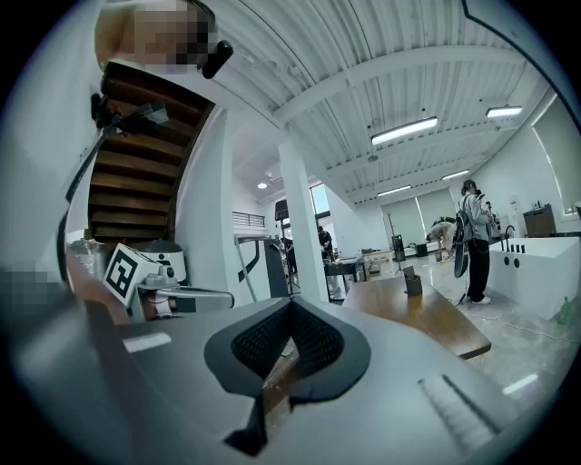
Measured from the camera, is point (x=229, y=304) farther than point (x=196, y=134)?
no
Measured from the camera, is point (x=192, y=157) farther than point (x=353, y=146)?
no
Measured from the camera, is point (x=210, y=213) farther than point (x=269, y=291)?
no
